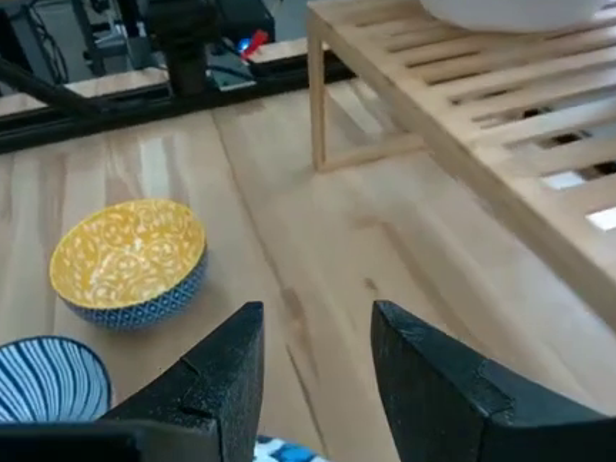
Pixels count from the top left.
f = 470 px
Q: In a left-to-right mirrored copy of this picture, which half holds the blue-grey striped bowl near (37, 382): left or right?
A: right
Q: If a spotlight crossed the photo starting at the left edge, would it light the blue-grey striped bowl near (37, 382) after or before lighting the centre?
A: before
